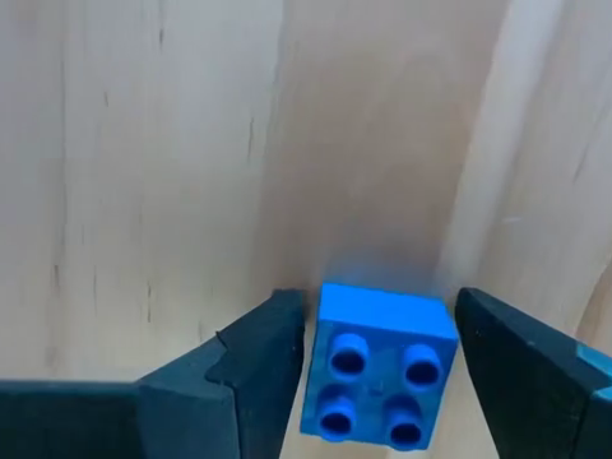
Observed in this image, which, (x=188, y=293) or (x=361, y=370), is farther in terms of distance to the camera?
(x=188, y=293)

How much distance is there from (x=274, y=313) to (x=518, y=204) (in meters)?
0.06

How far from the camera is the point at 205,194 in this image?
9.5cm

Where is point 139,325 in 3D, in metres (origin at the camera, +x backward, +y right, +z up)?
(-0.106, -0.041, -0.024)

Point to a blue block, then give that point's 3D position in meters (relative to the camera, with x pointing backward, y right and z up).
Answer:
[379, 365], at (-0.083, 0.015, -0.028)

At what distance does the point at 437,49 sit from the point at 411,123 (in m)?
0.02

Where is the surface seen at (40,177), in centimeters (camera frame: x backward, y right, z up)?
(-9.6, -5.8, 1.1)

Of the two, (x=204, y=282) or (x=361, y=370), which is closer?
(x=361, y=370)

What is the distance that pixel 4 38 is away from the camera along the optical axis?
0.09 meters

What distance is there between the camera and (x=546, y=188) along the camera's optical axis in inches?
3.57

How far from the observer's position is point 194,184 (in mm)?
95

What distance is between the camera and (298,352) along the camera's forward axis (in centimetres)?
9.4

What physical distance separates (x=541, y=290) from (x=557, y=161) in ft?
0.11

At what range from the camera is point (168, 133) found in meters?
0.09

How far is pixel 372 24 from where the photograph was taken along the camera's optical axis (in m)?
0.08

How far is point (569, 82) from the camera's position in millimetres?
84
